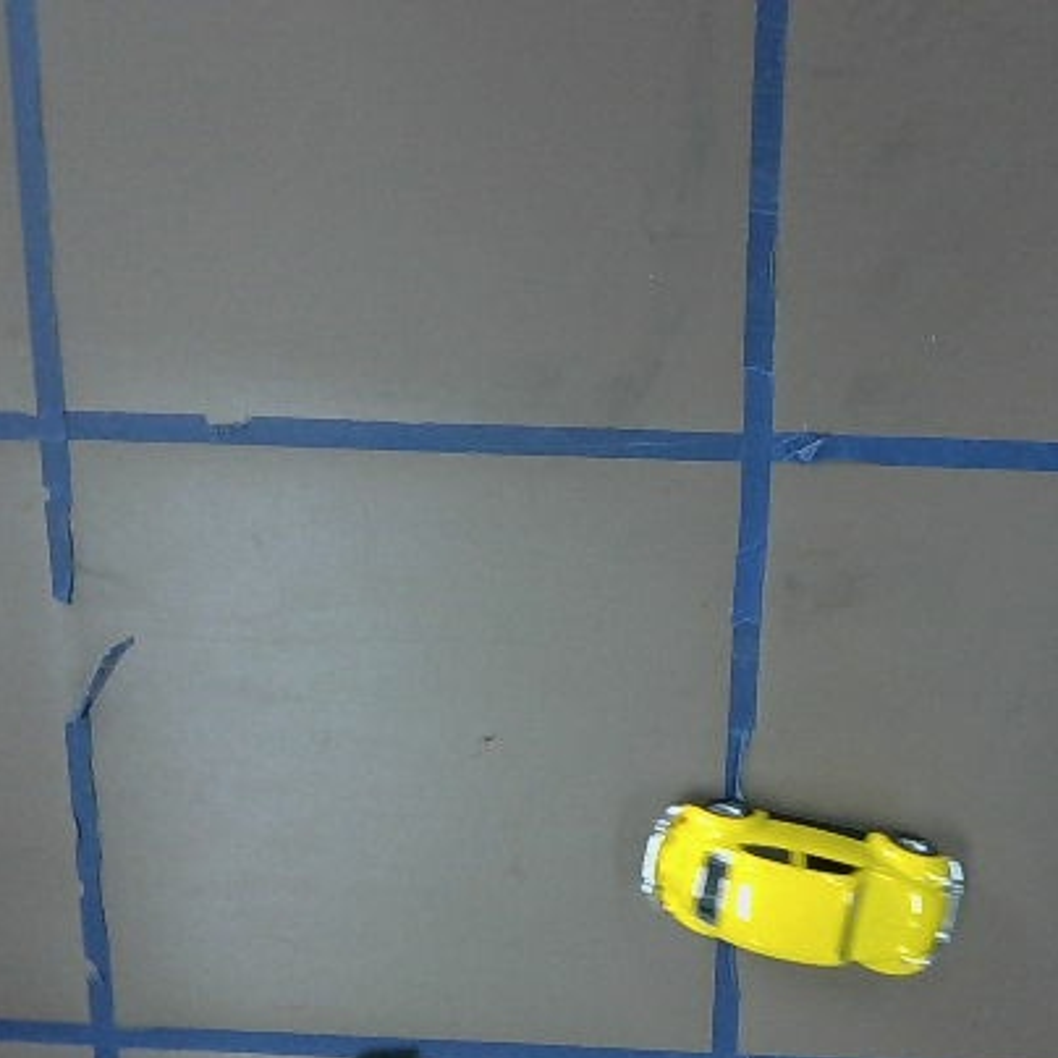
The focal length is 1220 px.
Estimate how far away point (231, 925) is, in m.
0.470
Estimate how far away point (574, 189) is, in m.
0.402
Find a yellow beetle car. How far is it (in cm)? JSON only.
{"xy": [810, 891], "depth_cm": 42.6}
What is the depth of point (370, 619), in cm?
43.9
